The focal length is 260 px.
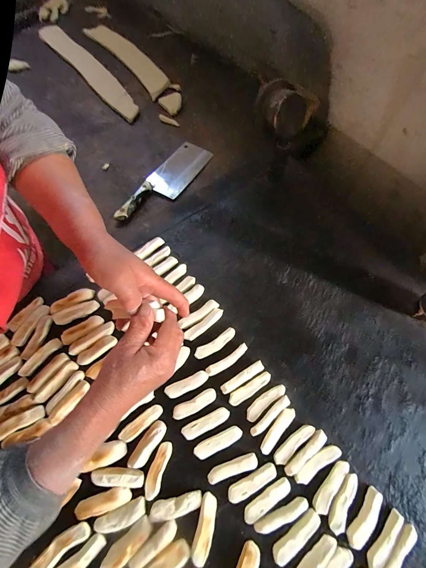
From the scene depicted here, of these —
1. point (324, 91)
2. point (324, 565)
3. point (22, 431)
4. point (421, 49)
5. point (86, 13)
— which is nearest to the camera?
point (324, 565)

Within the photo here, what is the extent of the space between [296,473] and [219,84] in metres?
1.308

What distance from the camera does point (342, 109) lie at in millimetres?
717

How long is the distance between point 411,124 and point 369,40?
21.1 cm

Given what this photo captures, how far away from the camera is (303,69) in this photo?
0.769 m

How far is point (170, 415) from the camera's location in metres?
0.372

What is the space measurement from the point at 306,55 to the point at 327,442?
0.943m

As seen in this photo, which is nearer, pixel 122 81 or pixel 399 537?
pixel 399 537

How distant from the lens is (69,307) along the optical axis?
43.7cm

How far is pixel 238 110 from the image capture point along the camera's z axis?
110.8 centimetres

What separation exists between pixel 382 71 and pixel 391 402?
2.280 feet

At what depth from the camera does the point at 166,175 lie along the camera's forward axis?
65.1 cm

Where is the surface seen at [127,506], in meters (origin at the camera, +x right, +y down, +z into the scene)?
(-0.108, 0.281, 0.327)

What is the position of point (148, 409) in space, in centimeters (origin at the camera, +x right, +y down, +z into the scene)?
(-9.3, 18.0, 37.3)

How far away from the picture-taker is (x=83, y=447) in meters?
0.247

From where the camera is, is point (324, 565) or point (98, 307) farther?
point (98, 307)

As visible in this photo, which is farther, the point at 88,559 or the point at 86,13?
the point at 86,13

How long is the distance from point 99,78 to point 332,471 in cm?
115.9

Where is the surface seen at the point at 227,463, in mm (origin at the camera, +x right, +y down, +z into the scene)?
(20, 238, 344)

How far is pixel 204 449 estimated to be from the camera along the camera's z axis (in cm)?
34.9

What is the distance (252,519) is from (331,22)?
38.43 inches

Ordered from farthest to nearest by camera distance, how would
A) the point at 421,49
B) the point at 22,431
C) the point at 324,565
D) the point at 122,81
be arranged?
the point at 122,81, the point at 421,49, the point at 22,431, the point at 324,565

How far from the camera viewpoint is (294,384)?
0.392 m
